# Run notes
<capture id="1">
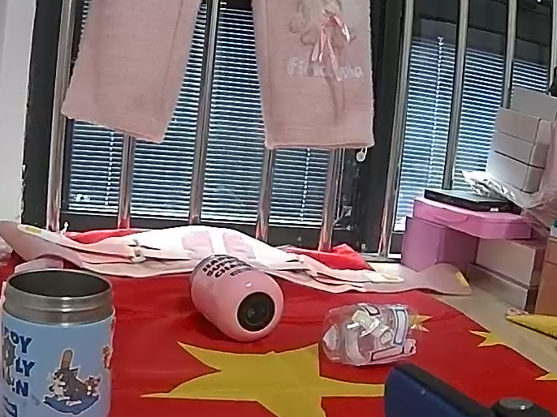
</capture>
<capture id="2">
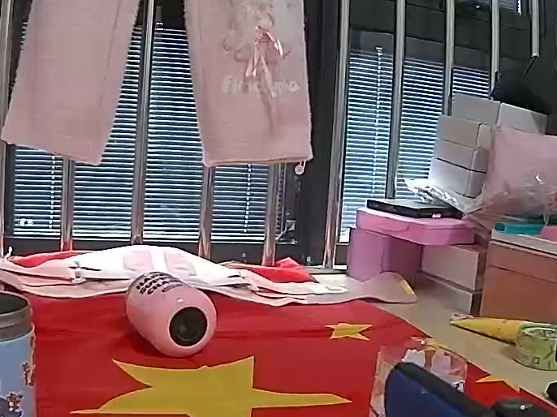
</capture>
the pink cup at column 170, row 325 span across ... 80 mm
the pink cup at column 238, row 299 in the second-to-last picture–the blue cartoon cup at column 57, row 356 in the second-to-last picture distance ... 298 mm
